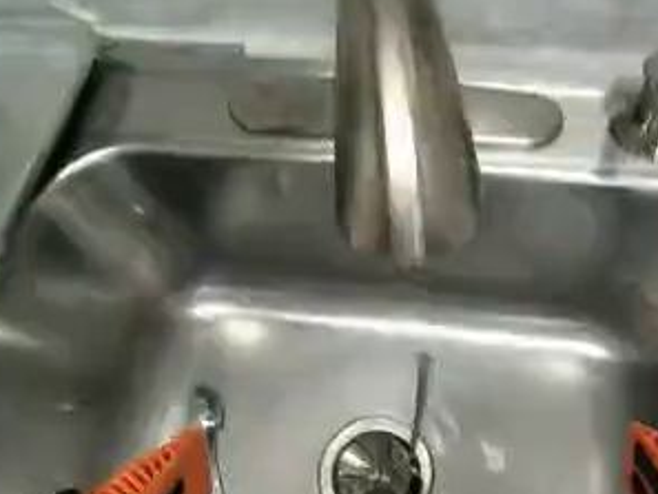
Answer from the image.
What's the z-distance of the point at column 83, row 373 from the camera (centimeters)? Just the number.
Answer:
50.0
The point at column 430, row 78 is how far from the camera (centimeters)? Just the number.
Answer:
17.4
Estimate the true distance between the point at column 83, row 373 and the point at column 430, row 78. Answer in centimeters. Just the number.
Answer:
44.3
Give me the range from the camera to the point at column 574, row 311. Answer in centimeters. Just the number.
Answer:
48.2
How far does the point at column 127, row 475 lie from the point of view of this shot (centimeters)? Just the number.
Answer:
15.1
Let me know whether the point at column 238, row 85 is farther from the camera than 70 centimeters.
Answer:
No
